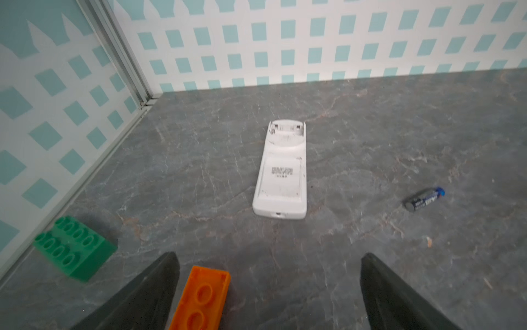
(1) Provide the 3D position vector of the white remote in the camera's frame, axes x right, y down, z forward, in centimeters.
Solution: (1.5, 3.3, 19.1)
